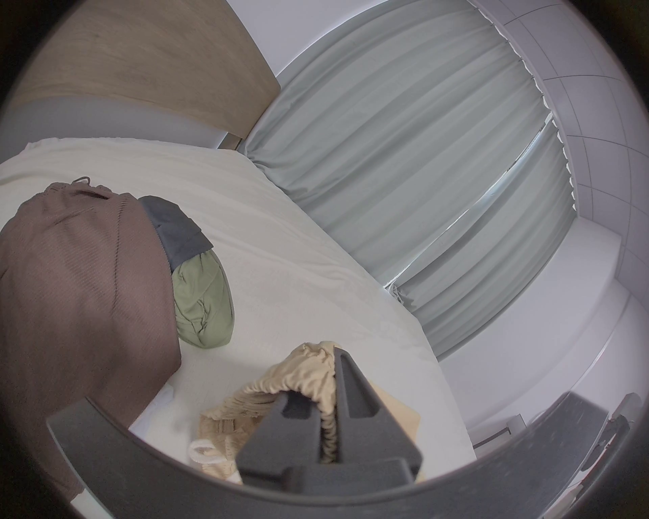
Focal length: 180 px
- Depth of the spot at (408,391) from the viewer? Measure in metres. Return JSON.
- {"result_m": 0.465}
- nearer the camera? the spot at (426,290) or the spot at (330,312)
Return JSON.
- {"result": "spot at (330,312)"}
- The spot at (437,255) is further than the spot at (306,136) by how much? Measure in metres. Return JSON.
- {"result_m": 0.281}
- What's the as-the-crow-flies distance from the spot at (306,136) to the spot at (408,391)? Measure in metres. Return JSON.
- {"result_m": 1.310}
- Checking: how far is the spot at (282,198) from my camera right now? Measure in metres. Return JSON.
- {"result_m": 0.936}
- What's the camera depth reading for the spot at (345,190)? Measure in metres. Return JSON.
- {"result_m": 1.048}
